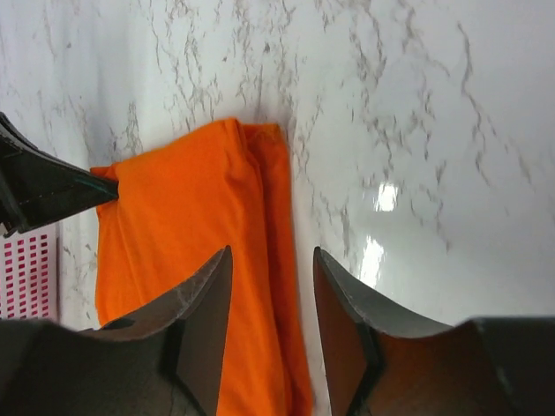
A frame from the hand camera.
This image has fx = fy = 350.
(1) How far away from the viewer does the surface at (60, 36) sit, in inches? Number only.
Solution: 15.4
(2) i need the depth for the surface at (236, 81)
[inches] Number only.
Solution: 9.0
(3) Tell me how far into the scene the surface at (180, 155) sits, measured from the camera. [inches] Number only.
Solution: 9.5
(4) What's the distance from my viewpoint to the surface at (440, 234), in inches? Number only.
Solution: 6.3
(5) How far is the surface at (468, 46) away from the surface at (180, 155), in inches? Number only.
Solution: 7.1
(6) distance camera the surface at (359, 284)
[inches] Number only.
Solution: 4.1
(7) Give the depth of the surface at (198, 254) relative to the camera. [inches] Number only.
Solution: 9.5
